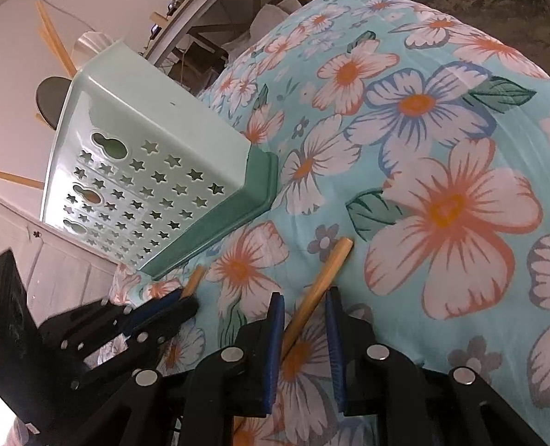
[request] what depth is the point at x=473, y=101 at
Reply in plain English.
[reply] Depth: 9.3 centimetres.
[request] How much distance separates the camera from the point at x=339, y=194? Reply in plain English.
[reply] The camera is 13.4 centimetres from the point at x=339, y=194.
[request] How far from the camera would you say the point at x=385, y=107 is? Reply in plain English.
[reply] 13.1 centimetres, roughly.
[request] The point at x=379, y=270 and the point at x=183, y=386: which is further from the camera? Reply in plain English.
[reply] The point at x=379, y=270 is more distant.
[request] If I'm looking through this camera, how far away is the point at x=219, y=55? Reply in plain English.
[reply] About 195.7 centimetres.
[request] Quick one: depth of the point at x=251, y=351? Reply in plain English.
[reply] Estimated at 8.1 centimetres.
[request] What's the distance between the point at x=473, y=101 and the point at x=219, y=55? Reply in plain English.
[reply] Around 232.8 centimetres.
